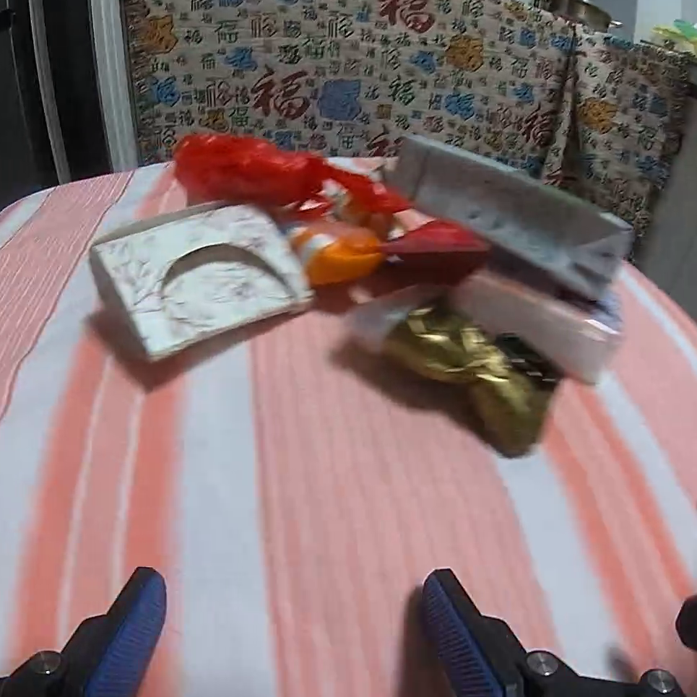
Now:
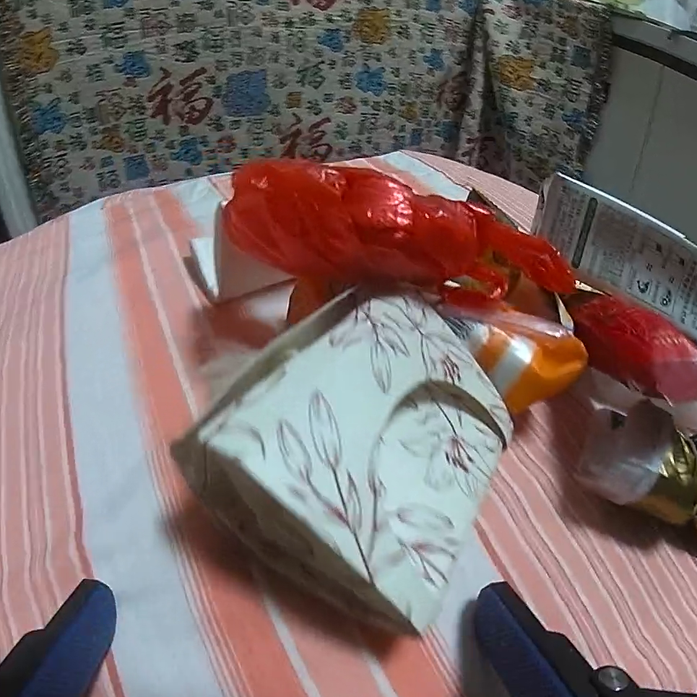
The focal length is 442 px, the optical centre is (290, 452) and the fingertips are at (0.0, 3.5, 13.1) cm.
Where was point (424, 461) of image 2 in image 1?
[212, 287]
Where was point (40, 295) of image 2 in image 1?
[91, 213]
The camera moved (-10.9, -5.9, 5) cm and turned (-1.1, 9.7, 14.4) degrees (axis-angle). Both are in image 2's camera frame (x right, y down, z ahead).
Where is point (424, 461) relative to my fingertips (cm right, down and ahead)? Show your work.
Same point in image 1: (212, 287)
Lens distortion: small
Without the rotation = (212, 287) rotated by (1.1, -9.7, -14.4) degrees = (88, 304)
Disparity in x = 88 - 424 = -336 px
Pixels from centre = 88 - 290 = -202 px
Depth = (focal length * move right - pixels from centre * move ahead) / disparity = (442 * (-10.9) - (-202) * 5) / (-336) = (-4817.8 - (-1010)) / (-336) = -3807.8 / (-336) = 11.3 cm
Right of the camera = (x - centre x) * depth / focal length = (424 - 290) * 11.3 / 442 = 3.4 cm
Down from the camera = (y - centre y) * depth / focal length = (461 - 452) * 11.3 / 442 = 0.2 cm
Offset = (right, down, depth) - fingertips = (3.4, 0.2, 11.3) - (0.0, 3.5, 13.1) = (3.4, -3.3, -1.8) cm
Between the fingers? no
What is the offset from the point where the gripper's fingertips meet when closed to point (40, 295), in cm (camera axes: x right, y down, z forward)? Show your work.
Same point in image 1: (91, 213)
Lens distortion: too large to triangulate
Depth by eye ~ 19.5 cm
Right of the camera ~ -13.2 cm
Down from the camera ~ -8.3 cm
Offset = (right, down, depth) - fingertips = (-13.2, -8.3, 19.5) - (0.0, 3.5, 13.1) = (-13.2, -11.8, 6.4) cm
Between the fingers? no
